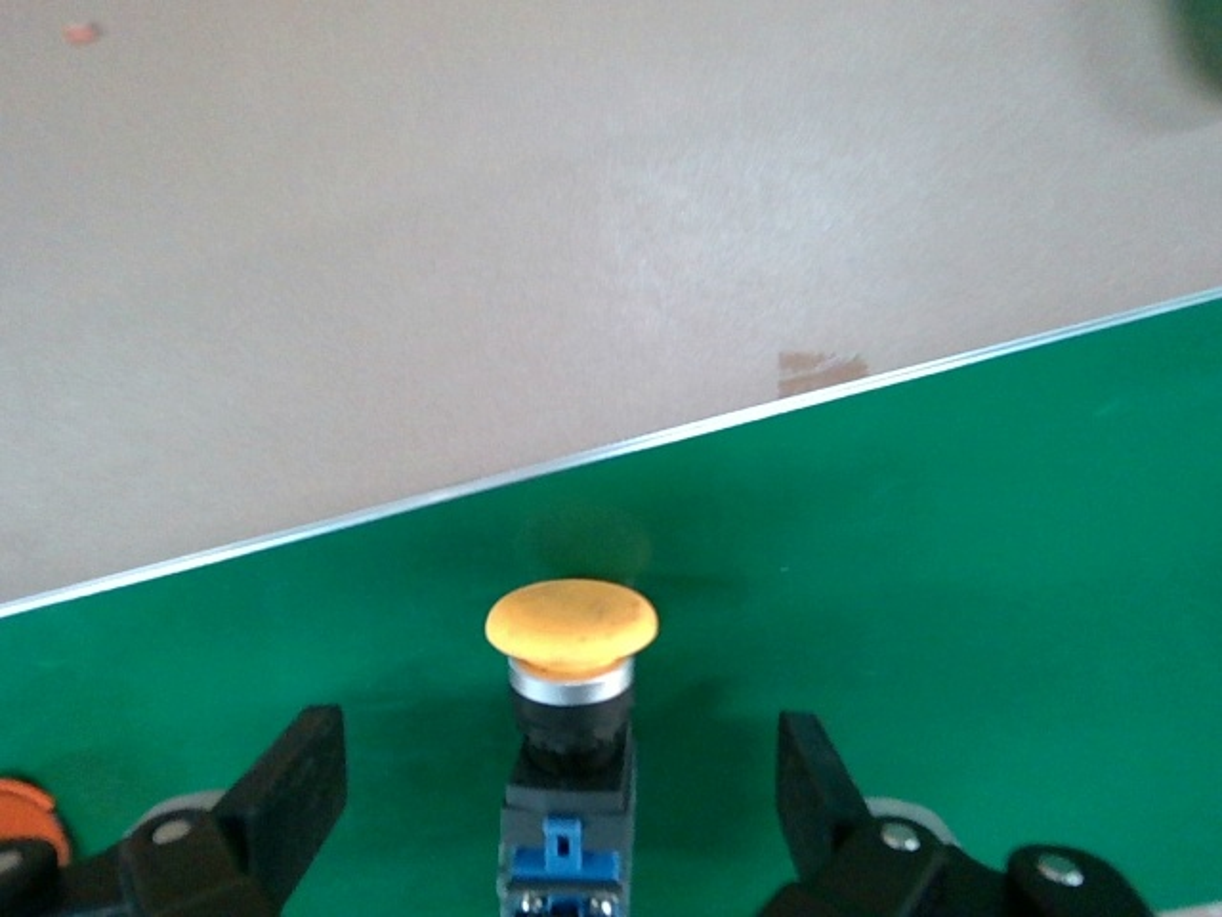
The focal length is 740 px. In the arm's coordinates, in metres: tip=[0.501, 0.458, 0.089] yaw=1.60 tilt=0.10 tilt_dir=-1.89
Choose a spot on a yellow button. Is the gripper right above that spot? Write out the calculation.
Yellow button: at (573, 633)
Spot straight below the gripper: (567, 730)
Gap right in the picture ≈ 0.003 m
Gap up in the picture ≈ 0.024 m
Picture right, in the arm's axes = (cos(yaw), sin(yaw)) = (cos(1.60), sin(1.60)) = (-0.029, 1.000)
Picture up, in the arm's axes = (-sin(yaw), cos(yaw)) = (-1.000, -0.029)
Move = gap right · picture right + gap up · picture up = 0.003 · (-0.029, 1.000) + 0.024 · (-1.000, -0.029) = (-0.024, 0.002) m
Goal = tip + move = (0.501, 0.458) + (-0.024, 0.002) = (0.477, 0.460) m
Distance to move = √((-0.024)² + 0.002²) = 0.024 m
Lined up (within 0.02 m)? 0.024 ≥ 0.02, so no
